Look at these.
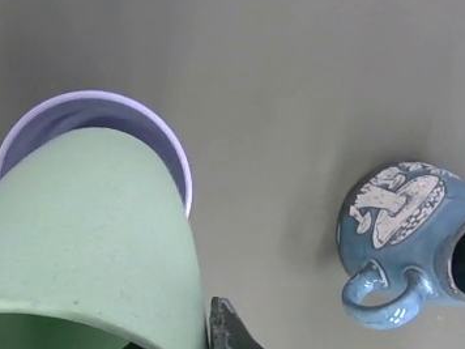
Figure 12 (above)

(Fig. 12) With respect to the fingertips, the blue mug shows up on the right side of the frame.
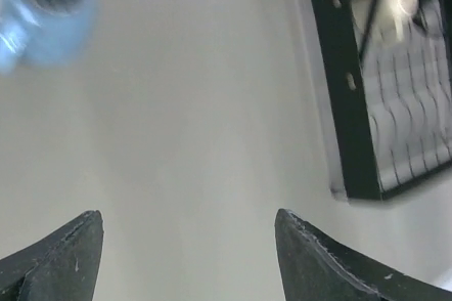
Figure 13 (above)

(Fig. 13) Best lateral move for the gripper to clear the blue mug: right.
